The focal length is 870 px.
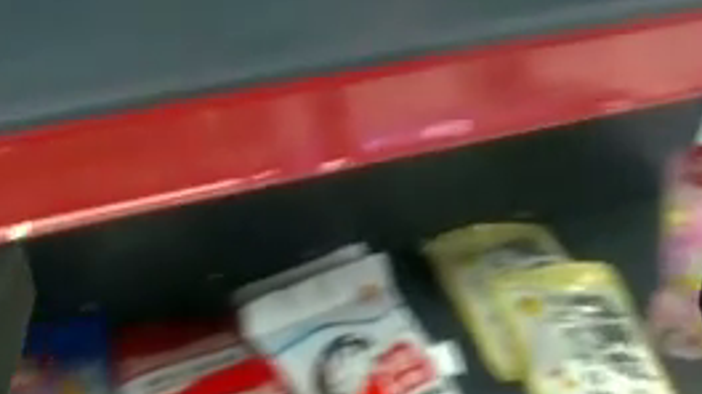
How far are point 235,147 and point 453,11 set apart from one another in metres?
0.124

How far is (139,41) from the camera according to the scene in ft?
1.293

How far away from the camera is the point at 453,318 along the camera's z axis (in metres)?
0.826

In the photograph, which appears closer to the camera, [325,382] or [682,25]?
[682,25]

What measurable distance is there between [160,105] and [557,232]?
65.3 cm

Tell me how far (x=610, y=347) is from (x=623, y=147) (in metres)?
0.250

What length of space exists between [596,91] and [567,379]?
1.286 feet

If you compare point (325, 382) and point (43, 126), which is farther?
point (325, 382)

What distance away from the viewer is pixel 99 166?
1.140ft

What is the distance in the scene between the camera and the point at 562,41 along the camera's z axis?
1.334 feet

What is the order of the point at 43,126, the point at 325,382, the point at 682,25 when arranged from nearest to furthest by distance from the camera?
the point at 43,126, the point at 682,25, the point at 325,382

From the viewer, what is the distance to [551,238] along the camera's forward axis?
0.911m

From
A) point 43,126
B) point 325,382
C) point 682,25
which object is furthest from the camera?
point 325,382

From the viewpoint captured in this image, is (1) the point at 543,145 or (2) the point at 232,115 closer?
(2) the point at 232,115

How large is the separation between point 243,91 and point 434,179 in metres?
0.514

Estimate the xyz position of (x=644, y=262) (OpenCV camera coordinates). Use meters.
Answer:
(0.303, 0.070, 0.907)

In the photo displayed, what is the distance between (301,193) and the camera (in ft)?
2.655

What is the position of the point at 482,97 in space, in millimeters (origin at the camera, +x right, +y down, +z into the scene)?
(58, -43, 399)

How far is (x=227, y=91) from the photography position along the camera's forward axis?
0.362 m

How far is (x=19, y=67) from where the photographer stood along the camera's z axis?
0.375m

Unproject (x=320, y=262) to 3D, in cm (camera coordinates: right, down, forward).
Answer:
(-2.9, 6.3, 81.7)

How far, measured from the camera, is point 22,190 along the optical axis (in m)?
0.340

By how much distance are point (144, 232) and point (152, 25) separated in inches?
15.14
